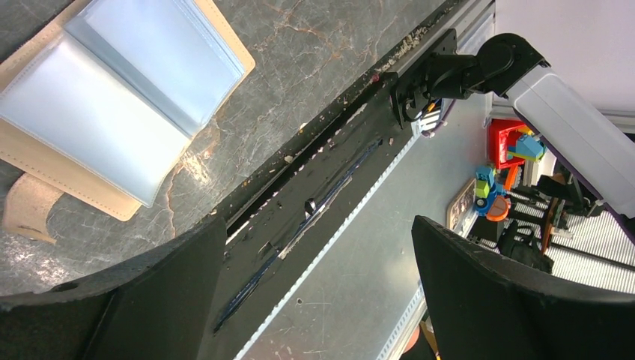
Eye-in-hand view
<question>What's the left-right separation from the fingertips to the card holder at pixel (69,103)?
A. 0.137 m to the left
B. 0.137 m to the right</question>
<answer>A.</answer>
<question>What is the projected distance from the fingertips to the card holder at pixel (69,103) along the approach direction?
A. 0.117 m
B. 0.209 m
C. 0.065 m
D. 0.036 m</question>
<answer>C.</answer>
